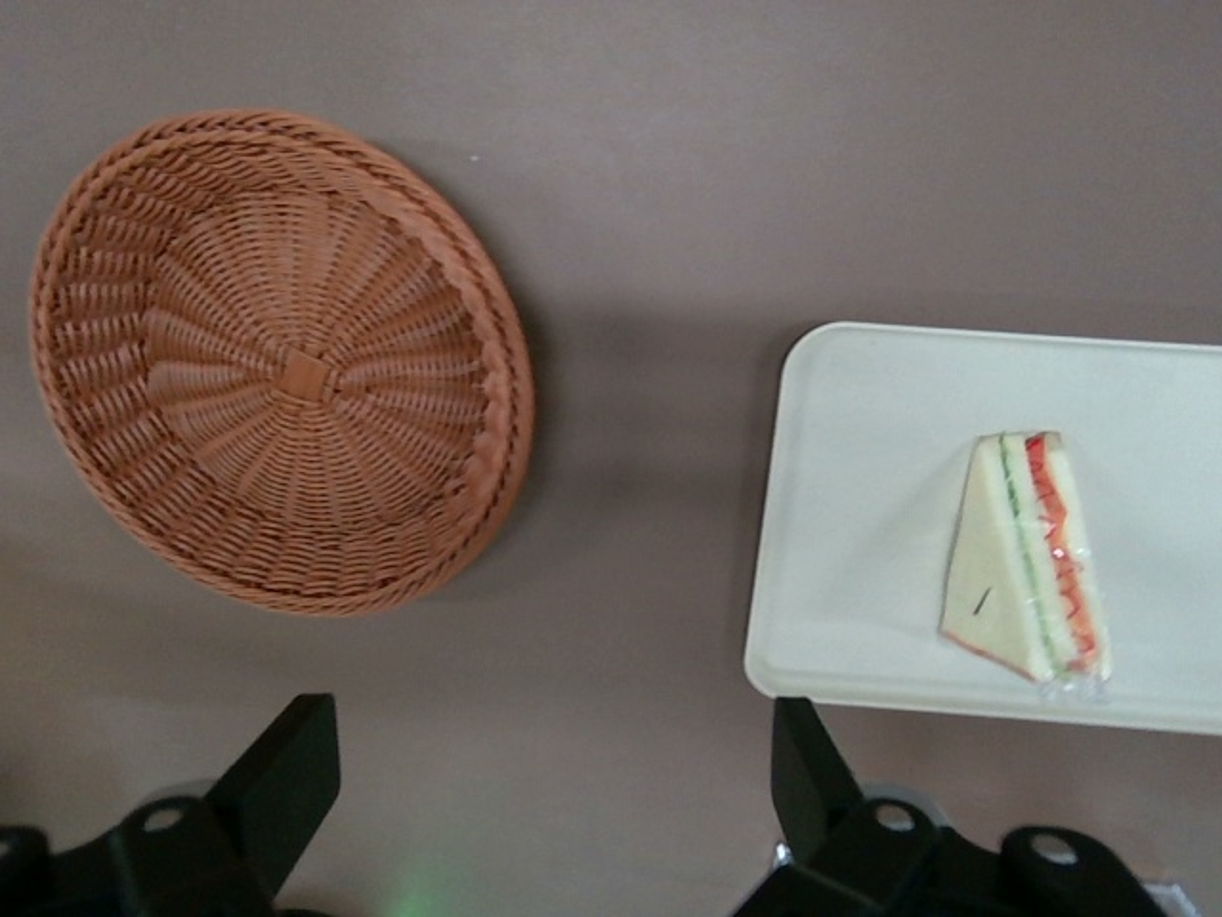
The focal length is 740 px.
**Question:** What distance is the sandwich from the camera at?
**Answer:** about 41.3 centimeters

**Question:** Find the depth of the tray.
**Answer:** about 49.2 centimeters

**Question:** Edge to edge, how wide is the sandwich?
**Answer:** about 9.0 centimeters

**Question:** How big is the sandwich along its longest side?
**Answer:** about 14.3 centimeters

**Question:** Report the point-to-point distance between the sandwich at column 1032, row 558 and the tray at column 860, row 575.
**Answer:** about 10.8 centimeters

